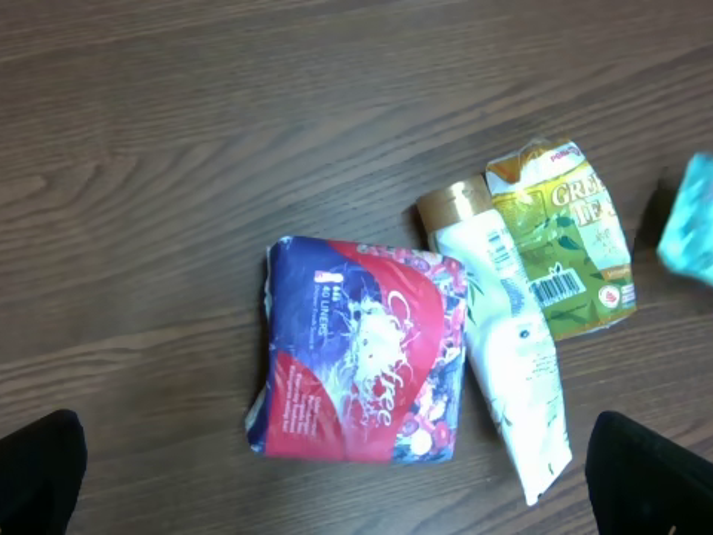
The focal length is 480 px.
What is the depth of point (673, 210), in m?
0.342
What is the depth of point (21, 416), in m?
0.320
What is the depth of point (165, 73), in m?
0.354
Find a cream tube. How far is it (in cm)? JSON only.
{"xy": [508, 339], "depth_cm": 31.3}
